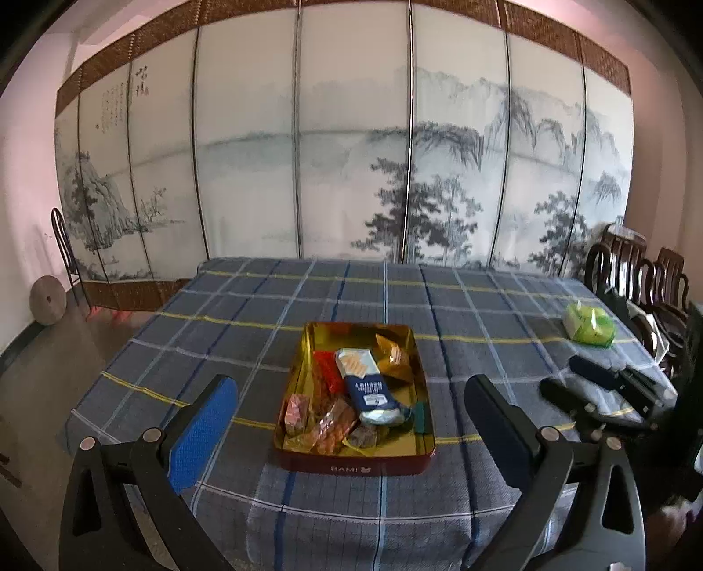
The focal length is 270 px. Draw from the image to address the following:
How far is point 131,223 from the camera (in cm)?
117.1

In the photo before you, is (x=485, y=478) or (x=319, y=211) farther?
(x=319, y=211)

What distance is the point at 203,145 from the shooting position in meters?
0.978

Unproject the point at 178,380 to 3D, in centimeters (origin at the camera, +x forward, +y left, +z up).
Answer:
(36.9, 28.6, -13.6)

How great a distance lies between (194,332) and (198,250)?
97.7 cm

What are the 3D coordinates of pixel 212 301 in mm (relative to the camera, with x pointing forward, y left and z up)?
(584, 327, -8)

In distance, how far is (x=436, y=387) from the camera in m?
0.381

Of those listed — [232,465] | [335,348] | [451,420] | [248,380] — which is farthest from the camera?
[335,348]

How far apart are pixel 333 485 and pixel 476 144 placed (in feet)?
4.229

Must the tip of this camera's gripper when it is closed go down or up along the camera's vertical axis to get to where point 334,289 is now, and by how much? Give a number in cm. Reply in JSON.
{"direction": "up", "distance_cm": 5.6}

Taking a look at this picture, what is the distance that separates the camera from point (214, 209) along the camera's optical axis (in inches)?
45.37

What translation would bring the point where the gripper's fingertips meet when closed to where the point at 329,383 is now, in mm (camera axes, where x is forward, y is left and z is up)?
(210, 27, -76)

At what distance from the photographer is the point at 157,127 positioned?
2.950 ft

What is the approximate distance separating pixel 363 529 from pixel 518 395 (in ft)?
1.004

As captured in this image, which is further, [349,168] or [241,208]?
[241,208]

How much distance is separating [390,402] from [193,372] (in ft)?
1.062

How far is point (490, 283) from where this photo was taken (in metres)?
0.692

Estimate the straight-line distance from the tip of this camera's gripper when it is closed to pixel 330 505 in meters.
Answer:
0.213

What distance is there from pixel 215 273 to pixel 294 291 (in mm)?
280

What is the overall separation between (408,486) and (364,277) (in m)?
0.531

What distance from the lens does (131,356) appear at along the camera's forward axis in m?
0.400

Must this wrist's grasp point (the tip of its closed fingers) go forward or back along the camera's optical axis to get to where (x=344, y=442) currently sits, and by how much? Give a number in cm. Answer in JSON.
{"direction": "forward", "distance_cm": 15.1}

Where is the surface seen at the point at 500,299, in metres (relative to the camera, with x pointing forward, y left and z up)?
(0.612, -0.380, -0.003)

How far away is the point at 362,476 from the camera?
0.261m

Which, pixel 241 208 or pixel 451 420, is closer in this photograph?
pixel 451 420

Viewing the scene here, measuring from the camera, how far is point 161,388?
0.349 m

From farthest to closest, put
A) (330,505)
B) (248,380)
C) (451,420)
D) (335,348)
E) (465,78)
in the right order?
1. (465,78)
2. (335,348)
3. (248,380)
4. (451,420)
5. (330,505)
